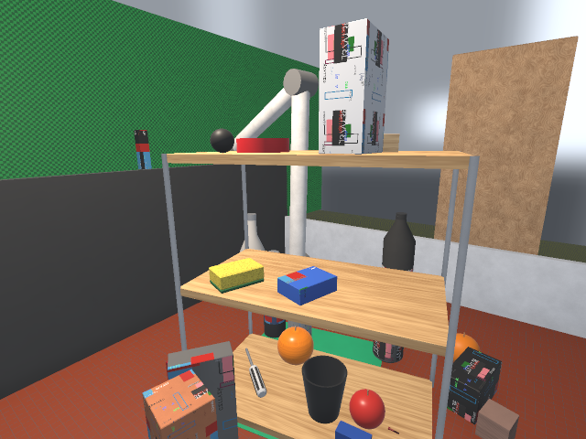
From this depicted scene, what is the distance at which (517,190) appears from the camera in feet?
4.075

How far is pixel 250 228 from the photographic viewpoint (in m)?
0.927

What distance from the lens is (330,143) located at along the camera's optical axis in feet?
1.419

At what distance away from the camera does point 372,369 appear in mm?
697

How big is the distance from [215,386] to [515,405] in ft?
1.905

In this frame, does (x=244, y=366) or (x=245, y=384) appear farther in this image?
(x=244, y=366)

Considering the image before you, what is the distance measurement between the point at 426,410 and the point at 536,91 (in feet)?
3.908

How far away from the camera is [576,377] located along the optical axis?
68.8 cm

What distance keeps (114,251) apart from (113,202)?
123 millimetres

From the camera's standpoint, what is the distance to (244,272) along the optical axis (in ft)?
1.837

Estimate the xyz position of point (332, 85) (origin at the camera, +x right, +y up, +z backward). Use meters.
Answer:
(0.053, 0.178, -0.414)

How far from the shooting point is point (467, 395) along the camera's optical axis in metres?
0.574

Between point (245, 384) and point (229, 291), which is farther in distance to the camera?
point (245, 384)

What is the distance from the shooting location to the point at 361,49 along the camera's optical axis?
386 mm

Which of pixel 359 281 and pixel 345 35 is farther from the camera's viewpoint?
pixel 359 281

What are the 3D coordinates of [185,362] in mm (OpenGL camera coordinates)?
(-163, -217, -474)

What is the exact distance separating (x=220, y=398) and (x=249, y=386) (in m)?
0.164
